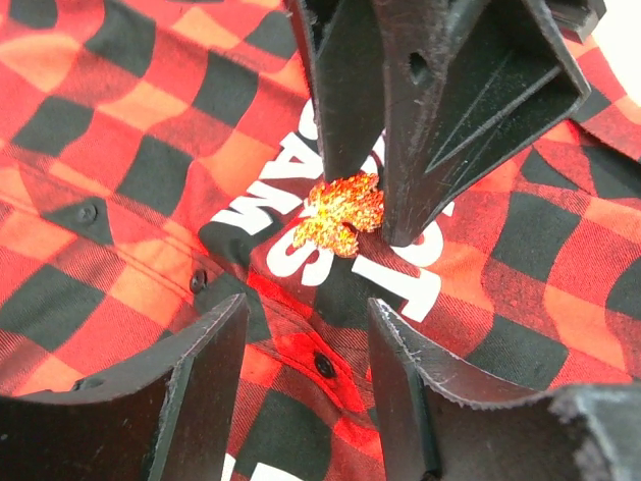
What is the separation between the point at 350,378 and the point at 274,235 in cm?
7.8

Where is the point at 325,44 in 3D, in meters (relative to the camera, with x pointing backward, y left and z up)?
(-0.132, -0.002, 0.065)

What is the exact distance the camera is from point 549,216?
21.9 cm

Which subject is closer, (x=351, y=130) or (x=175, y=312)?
(x=351, y=130)

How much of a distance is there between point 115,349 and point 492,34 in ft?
0.681

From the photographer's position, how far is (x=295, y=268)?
190 mm

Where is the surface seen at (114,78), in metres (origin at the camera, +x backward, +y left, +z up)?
(-0.262, 0.135, 0.106)

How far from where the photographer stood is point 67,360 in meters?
0.196

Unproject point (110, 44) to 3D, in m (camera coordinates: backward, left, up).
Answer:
(-0.271, 0.143, 0.134)

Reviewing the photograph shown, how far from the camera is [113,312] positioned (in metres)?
0.207

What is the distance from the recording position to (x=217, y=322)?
4.46 inches

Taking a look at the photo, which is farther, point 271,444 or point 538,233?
point 538,233

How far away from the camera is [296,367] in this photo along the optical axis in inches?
7.65

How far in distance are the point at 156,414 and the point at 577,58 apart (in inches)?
12.65

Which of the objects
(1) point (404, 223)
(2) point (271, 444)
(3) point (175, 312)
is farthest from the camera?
(3) point (175, 312)

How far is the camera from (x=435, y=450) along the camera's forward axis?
0.062m

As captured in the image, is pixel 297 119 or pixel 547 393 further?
pixel 297 119

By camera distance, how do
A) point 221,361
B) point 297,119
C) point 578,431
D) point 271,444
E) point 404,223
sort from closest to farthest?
point 578,431 < point 221,361 < point 404,223 < point 271,444 < point 297,119

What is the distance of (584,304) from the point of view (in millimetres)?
203

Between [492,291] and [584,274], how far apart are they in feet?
0.170

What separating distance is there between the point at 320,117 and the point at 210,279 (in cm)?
10.1

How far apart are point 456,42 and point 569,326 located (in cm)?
17.3

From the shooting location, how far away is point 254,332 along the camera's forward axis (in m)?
0.192
